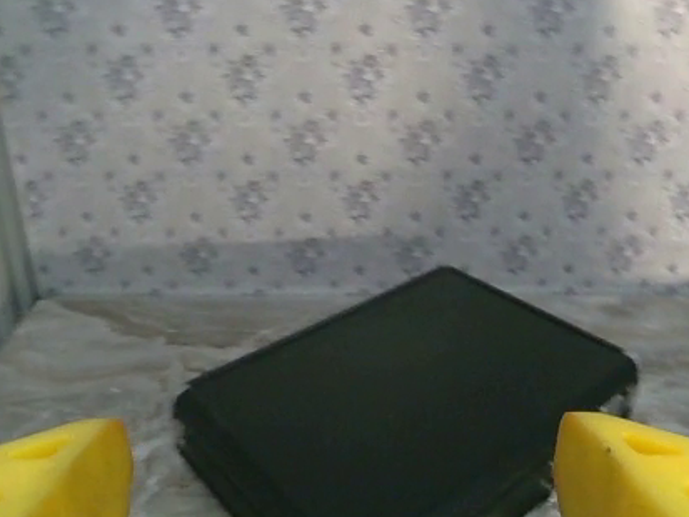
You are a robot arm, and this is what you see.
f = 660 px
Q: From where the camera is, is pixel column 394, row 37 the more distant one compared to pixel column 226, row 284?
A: no
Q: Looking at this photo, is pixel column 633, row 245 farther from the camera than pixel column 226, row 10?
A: yes
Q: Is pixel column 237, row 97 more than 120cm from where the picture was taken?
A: no
